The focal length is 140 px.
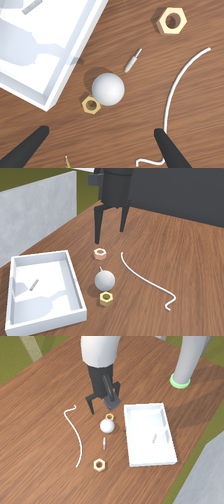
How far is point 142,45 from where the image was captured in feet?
0.843

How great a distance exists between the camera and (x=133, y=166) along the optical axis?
31.1 centimetres

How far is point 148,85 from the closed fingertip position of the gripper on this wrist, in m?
0.182

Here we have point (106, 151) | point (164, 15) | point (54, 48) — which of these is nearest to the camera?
point (164, 15)

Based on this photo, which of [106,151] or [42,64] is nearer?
[42,64]

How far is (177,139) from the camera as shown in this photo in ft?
0.965

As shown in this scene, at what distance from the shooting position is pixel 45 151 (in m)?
0.311

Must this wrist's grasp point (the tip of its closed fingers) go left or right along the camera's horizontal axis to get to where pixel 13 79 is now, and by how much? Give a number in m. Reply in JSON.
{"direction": "left", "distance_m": 0.182}

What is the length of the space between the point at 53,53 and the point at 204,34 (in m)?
0.271

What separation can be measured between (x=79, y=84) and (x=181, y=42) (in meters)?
0.204

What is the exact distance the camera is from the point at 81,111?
0.288 m

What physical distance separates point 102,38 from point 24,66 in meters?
0.158

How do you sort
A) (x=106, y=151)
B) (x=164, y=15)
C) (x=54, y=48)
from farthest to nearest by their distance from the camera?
(x=106, y=151) → (x=54, y=48) → (x=164, y=15)

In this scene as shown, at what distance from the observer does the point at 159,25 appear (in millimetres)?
235

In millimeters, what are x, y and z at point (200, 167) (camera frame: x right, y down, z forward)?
(191, 180, 306)

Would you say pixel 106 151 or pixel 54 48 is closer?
pixel 54 48

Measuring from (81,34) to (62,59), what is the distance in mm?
69

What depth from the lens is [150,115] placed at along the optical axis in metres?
0.285

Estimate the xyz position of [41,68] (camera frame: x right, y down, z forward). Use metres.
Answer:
(-0.133, -0.029, 0.270)

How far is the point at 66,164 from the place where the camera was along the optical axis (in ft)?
1.003

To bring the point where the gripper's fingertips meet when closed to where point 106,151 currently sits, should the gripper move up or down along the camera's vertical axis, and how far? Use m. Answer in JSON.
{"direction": "down", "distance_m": 0.108}

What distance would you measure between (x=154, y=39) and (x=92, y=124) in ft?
0.665

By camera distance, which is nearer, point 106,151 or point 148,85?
point 148,85

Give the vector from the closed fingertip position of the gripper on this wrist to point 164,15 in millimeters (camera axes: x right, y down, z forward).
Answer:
(92, -146, 115)

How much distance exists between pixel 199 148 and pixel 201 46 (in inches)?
8.16

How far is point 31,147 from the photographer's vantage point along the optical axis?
89 millimetres

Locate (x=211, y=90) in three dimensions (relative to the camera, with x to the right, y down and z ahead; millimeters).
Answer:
(189, 11, 270)
